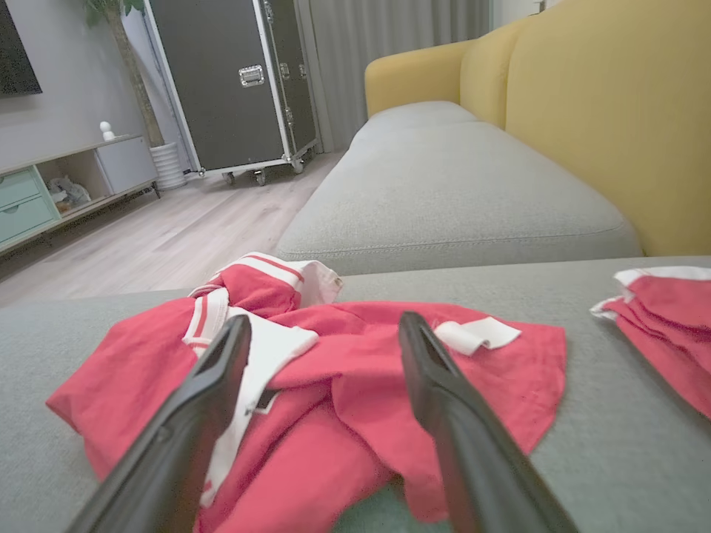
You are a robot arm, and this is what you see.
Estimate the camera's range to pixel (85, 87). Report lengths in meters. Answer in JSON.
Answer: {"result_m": 2.57}
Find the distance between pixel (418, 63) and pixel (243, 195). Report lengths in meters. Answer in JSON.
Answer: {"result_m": 1.40}
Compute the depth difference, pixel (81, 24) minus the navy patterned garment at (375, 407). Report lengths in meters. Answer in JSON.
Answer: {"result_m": null}
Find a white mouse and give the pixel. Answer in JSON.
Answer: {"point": null}
